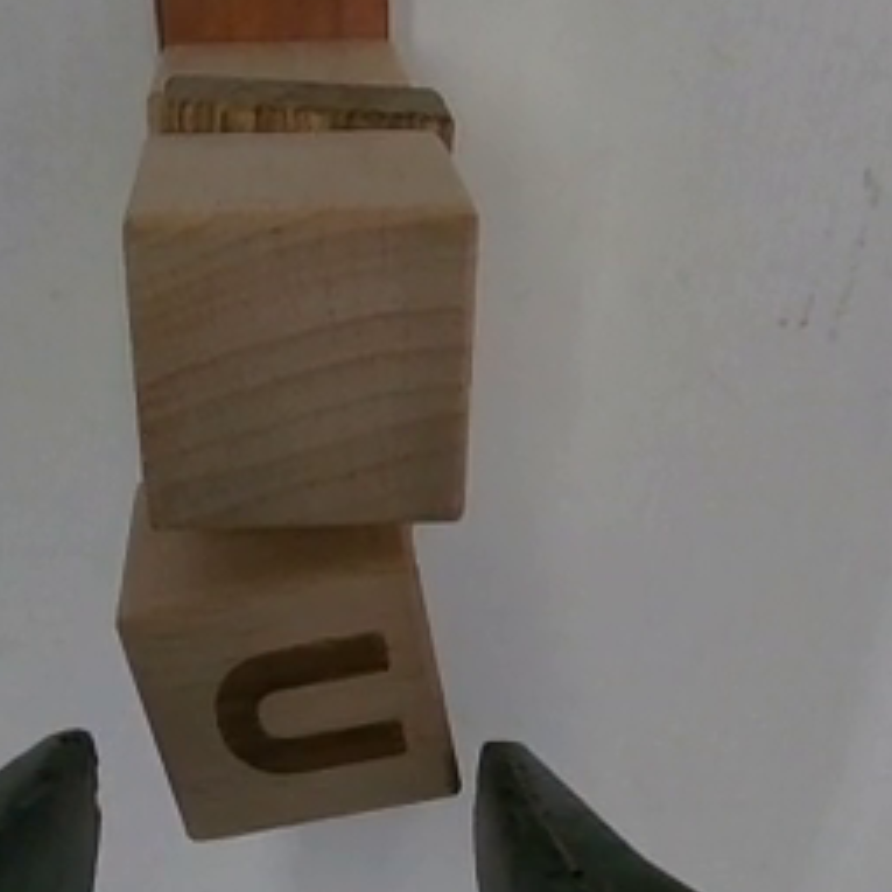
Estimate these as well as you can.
Looking at the image, the wood block tower is positioned relative to the marked tan cube at (278,645) in this vertical direction: up.
The direction the marked tan cube at (278,645) must move sideways to be horizontally centred in the image is right.
